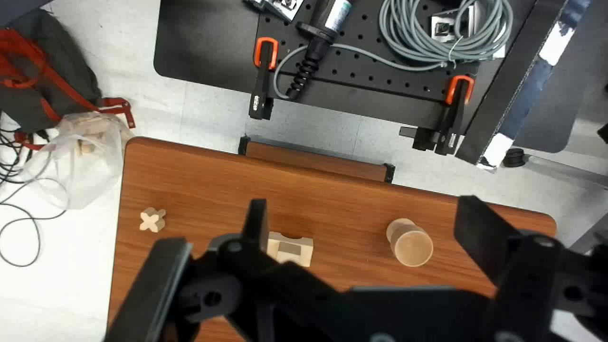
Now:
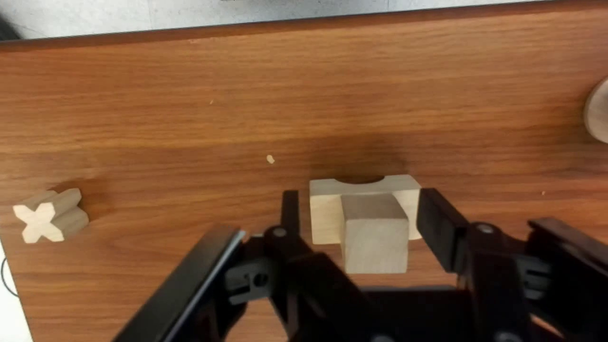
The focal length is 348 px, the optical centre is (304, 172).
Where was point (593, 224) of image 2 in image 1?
[386, 279]
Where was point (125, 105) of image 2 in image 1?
[199, 180]
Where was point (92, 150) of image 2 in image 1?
[178, 195]
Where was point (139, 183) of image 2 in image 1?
[194, 214]
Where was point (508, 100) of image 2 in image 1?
[357, 218]
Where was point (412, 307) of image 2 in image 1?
on the gripper
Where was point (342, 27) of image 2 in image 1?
[297, 174]
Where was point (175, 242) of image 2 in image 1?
[201, 244]
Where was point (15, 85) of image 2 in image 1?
[154, 160]
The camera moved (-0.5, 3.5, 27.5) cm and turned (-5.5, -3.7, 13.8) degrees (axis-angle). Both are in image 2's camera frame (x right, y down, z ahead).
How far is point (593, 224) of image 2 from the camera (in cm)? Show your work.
Match in image 1: (386, 279)
Lens distortion: small
Corrected for the turn = (386, 279) rotated by (5.5, 3.7, -13.8) degrees = (427, 220)
Shift in x = 427 - 593 = -166 px
Pixels from centre = 427 - 304 = 123 px
Depth = (focal length * move right - pixels from centre * move ahead) / shift = (348 * (-0.5) - 123 * 27.5) / (-166) = (-174 - 3382.5) / (-166) = -3556.5 / (-166) = 21.4 cm
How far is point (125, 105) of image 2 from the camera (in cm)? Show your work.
Match in image 1: (199, 180)
Lens distortion: small
Corrected for the turn = (199, 180) rotated by (5.5, 3.7, -13.8) degrees = (224, 169)
Shift in x = 224 - 125 = 99 px
Pixels from centre = 224 - 304 = -80 px
Depth = (focal length * move right - pixels from centre * move ahead) / shift = (348 * (-0.5) - (-80) * 27.5) / 99 = (-174 - (-2200)) / 99 = 2026 / 99 = 20.5 cm
